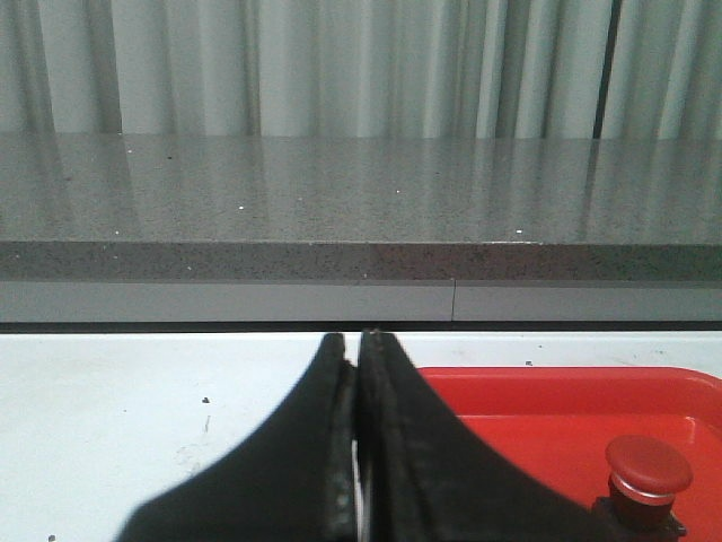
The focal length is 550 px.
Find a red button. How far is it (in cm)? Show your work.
Location: (648, 465)
Edges: (611, 467), (689, 462)
Span in pixels = √((689 − 611)² + (467 − 462)²) = 78 px
Real span ≈ 3.7 cm
Depth = focal length × real span / span in pixels = 550 × 3.7 / 78 = 26.1 cm
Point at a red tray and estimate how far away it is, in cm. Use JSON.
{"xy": [549, 420], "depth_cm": 41.7}
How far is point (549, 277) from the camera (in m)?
0.532
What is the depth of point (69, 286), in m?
0.532
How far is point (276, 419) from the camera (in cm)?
8.2
